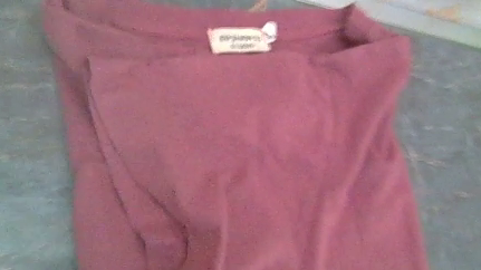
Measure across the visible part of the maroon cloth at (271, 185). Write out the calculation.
Real size: about 20.8 cm
Opposite edges: (74, 205), (406, 173)
Size in the image = sqrt((406 - 74)^2 + (205 - 173)^2) = 334 px
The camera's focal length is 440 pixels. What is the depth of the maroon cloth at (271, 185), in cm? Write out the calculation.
Depth = focal length * real size / size in the image = 440 * 20.8 / 334 = 27.4 cm
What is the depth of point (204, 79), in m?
0.264
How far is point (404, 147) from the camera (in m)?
0.327
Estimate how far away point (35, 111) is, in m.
0.221
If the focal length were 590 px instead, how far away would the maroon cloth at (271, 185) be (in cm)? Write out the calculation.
Depth = focal length * real size / size in the image = 590 * 20.8 / 334 = 36.7 cm
